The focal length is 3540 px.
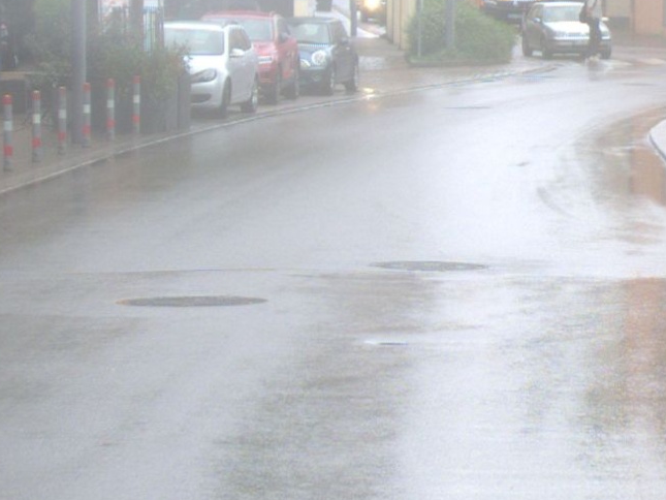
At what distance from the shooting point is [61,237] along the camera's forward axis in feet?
130

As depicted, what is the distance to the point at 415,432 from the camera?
46.5 feet

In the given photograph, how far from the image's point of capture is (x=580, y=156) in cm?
1528

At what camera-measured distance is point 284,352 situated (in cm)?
1731

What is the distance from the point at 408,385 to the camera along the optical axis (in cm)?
1599

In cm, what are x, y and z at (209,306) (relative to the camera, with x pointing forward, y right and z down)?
(2007, -70, 32)

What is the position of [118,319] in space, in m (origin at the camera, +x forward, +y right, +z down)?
(19.33, -1.17, 0.38)

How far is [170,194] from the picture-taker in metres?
48.5

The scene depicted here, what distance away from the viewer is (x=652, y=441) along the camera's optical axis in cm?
1533

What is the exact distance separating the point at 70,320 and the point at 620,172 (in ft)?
16.1

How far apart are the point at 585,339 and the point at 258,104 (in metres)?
36.2

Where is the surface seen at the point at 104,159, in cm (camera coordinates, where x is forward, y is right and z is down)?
(4177, -269, -106)

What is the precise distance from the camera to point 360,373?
52.5 feet

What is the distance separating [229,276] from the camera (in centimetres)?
2236
